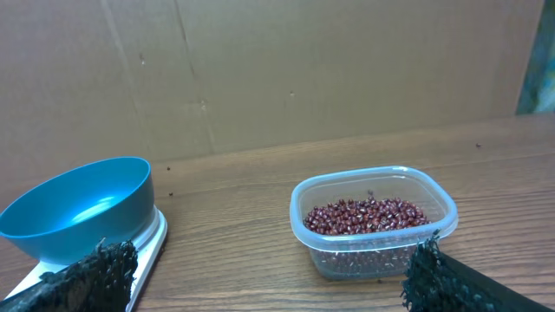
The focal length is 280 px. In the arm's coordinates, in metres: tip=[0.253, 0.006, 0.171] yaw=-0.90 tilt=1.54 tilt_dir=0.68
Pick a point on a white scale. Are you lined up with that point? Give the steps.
White scale: at (147, 241)
Where the gripper would land if it went straight down: below the picture
Gap right in the picture: about -0.190 m
Gap up in the picture: about 0.199 m
Picture right, in the arm's axes = (cos(yaw), sin(yaw)) = (cos(-0.90), sin(-0.90)) = (0.622, -0.783)
Picture up, in the arm's axes = (-sin(yaw), cos(yaw)) = (0.783, 0.622)
Move = gap right * picture right + gap up * picture up = -0.190 * (0.622, -0.783) + 0.199 * (0.783, 0.622) = (0.038, 0.273) m
New position = tip + move = (0.253, 0.006) + (0.038, 0.273) = (0.291, 0.279) m
Distance to move = sqrt(0.038^2 + 0.273^2) = 0.276 m
Lined up (within 0.02 m)? 0.276 >= 0.02, so no
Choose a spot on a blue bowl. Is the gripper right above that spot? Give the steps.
Blue bowl: at (91, 204)
Where the gripper would land if it went straight down: below the picture
Gap right in the picture: about -0.298 m
Gap up in the picture: about 0.265 m
Picture right, in the arm's axes = (cos(yaw), sin(yaw)) = (cos(-0.90), sin(-0.90)) = (0.622, -0.783)
Picture up, in the arm's axes = (-sin(yaw), cos(yaw)) = (0.783, 0.622)
Move = gap right * picture right + gap up * picture up = -0.298 * (0.622, -0.783) + 0.265 * (0.783, 0.622) = (0.022, 0.398) m
New position = tip + move = (0.253, 0.006) + (0.022, 0.398) = (0.275, 0.404) m
Distance to move = sqrt(0.022^2 + 0.398^2) = 0.399 m
Lined up (within 0.02 m)? 0.399 >= 0.02, so no
